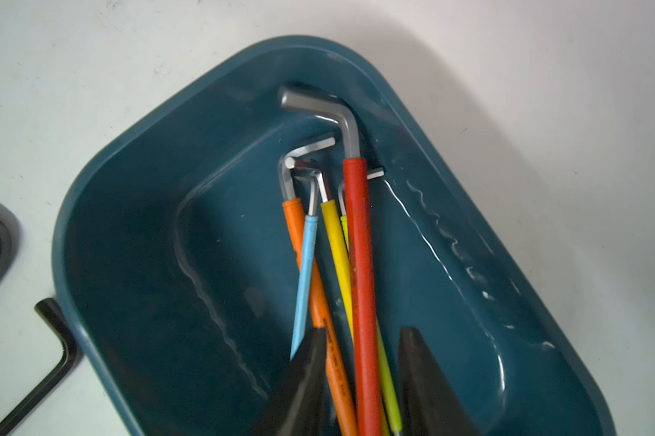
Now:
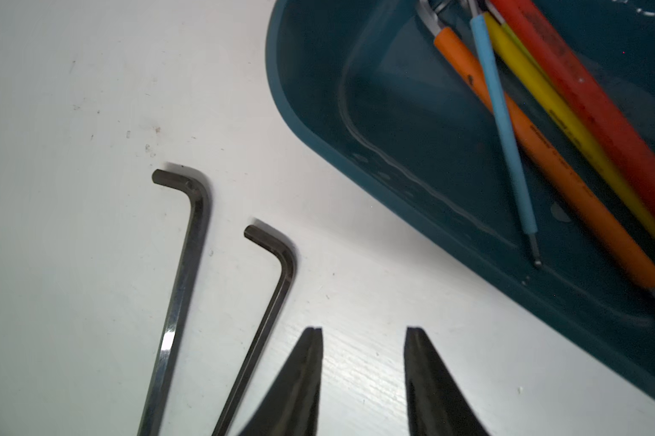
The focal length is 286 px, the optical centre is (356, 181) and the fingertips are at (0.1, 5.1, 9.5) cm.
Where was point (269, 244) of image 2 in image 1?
[57, 328]
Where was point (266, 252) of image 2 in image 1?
[51, 332]
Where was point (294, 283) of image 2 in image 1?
[74, 370]
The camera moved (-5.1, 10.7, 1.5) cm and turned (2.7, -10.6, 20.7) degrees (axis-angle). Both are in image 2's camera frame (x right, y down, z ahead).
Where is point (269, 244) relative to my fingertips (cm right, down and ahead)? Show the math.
Same point in image 1: (57, 328)
Lens distortion: small
With the camera's turn undone = (57, 328) rotated by (-2.7, 10.6, -20.7) degrees = (204, 402)
Parallax in y = 402 - 244 = 158 px
Pixels from centre = 402 - 181 = 221 px
Depth = (focal length * move down - pixels from centre * move ahead) / parallax = (286 * 10.7 - 221 * 1.5) / 158 = (3060.2 - 331.5) / 158 = 2728.7 / 158 = 17.3 cm
Right of the camera: about -5.2 cm
Down from the camera: about 3.6 cm
Offset = (right, down, depth) - fingertips = (-5.2, 3.6, 17.3) - (0.1, 5.1, 9.5) = (-5.3, -1.5, 7.8) cm
Would closing now pinch that exact spot? no
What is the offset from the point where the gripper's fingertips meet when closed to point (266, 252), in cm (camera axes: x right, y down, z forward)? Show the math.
Same point in image 1: (51, 332)
Lens distortion: small
With the camera's turn undone = (51, 332) rotated by (-2.7, 10.6, -20.7) degrees = (201, 406)
Parallax in y = 406 - 252 = 154 px
Pixels from centre = 406 - 181 = 225 px
Depth = (focal length * move down - pixels from centre * move ahead) / parallax = (286 * 10.7 - 225 * 1.5) / 154 = (3060.2 - 337.5) / 154 = 2722.7 / 154 = 17.7 cm
Right of the camera: about -5.6 cm
Down from the camera: about 4.1 cm
Offset = (right, down, depth) - fingertips = (-5.6, 4.1, 17.7) - (0.1, 5.1, 9.5) = (-5.7, -1.0, 8.2) cm
Would closing now pinch that exact spot? no
